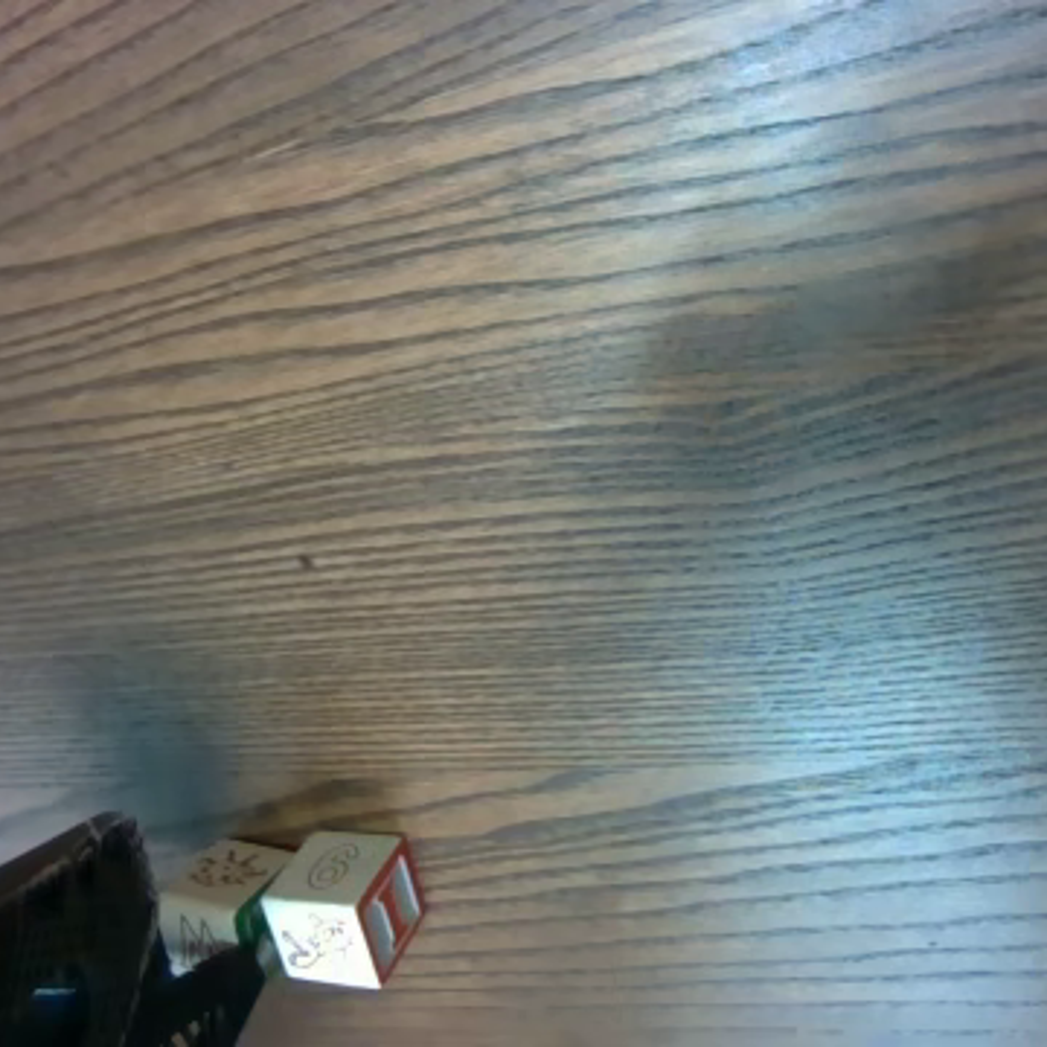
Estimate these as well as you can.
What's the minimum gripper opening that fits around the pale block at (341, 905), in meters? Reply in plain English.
A gripper closing on the pale block at (341, 905) needs an opening of about 0.047 meters.

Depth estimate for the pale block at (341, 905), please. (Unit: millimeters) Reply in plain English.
The camera is separated from the pale block at (341, 905) by 250 millimeters.

